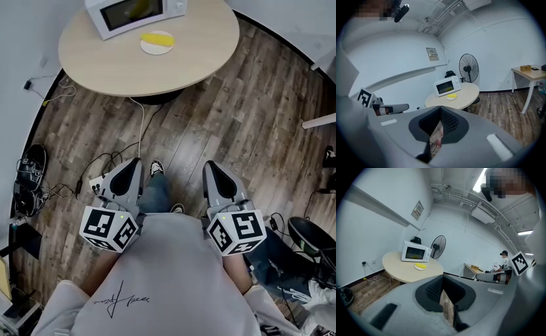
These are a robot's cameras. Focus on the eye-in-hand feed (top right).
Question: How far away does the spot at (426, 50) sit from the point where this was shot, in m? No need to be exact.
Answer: 1.57

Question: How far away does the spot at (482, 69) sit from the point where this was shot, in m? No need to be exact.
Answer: 1.31

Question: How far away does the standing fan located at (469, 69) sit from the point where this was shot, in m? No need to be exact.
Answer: 1.24

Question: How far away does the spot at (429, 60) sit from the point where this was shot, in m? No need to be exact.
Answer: 1.60

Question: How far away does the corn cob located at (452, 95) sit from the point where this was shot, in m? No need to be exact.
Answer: 0.68

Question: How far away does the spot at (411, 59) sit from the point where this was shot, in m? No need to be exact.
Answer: 1.24

